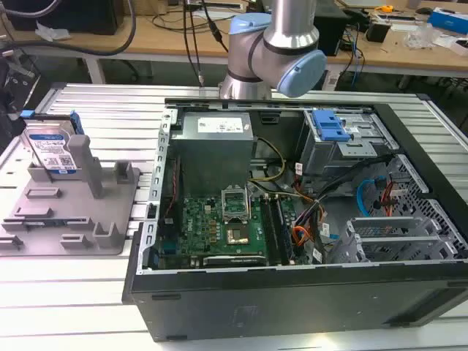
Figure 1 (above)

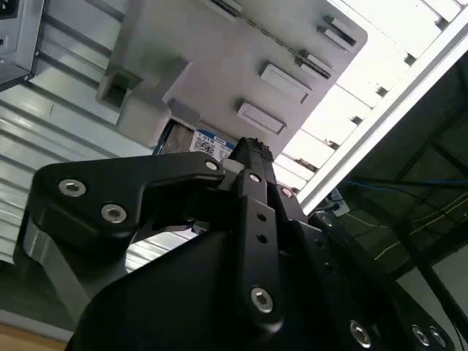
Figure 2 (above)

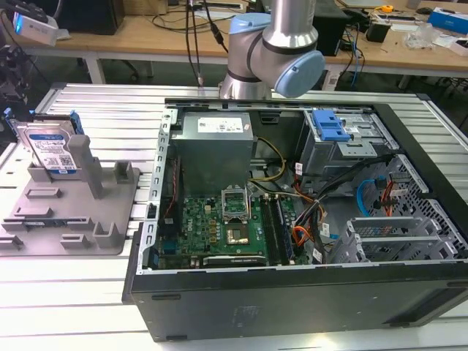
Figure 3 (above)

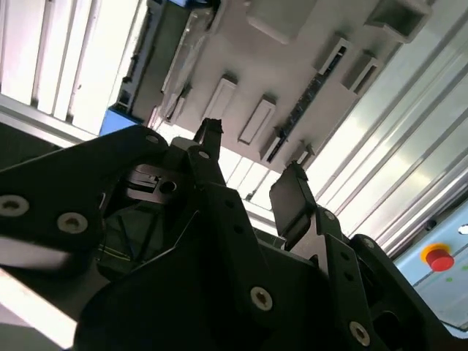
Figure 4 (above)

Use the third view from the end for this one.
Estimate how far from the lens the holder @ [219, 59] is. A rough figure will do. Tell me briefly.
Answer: The depth is 30 cm.
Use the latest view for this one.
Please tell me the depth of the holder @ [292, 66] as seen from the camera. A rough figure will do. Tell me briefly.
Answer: Close to 29 cm.
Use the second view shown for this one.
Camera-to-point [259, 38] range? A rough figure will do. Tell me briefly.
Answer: 29 cm, roughly.
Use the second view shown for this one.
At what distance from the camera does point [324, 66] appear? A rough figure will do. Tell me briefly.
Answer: 28 cm, roughly.
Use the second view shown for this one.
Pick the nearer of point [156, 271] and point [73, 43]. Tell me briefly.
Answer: I'd say point [156, 271].
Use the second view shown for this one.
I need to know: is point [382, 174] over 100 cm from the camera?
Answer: yep
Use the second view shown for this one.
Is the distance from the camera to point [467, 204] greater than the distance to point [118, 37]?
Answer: yep
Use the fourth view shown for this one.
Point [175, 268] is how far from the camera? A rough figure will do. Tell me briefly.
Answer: Maybe 7 cm.
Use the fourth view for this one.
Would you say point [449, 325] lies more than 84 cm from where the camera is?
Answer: nope
